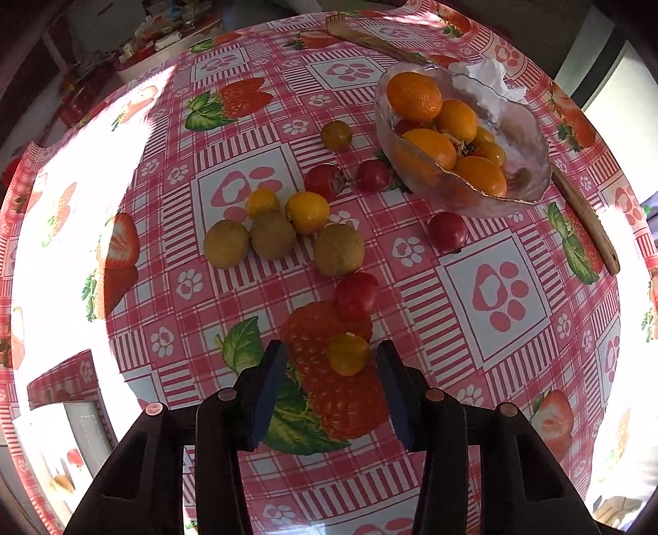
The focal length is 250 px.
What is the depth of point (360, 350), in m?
0.11
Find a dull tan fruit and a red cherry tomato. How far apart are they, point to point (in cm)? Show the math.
Dull tan fruit: at (339, 247), depth ≈ 11.9 cm
Red cherry tomato: at (357, 290), depth ≈ 11.8 cm
Gap across the image ≈ 2.2 cm
Depth gap = 11.9 − 11.8 = 0.1 cm
Straight-line distance = √(gap across the image² + depth gap²) = √(2.2² + 0.1²) = 2.2 cm
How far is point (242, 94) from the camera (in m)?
0.18
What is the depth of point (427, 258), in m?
0.14
